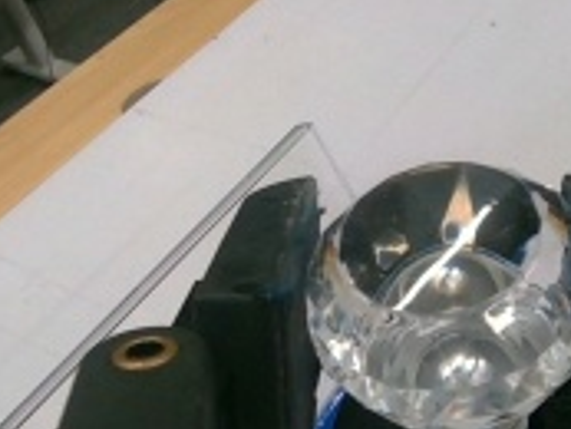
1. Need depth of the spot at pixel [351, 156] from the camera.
38.0 centimetres
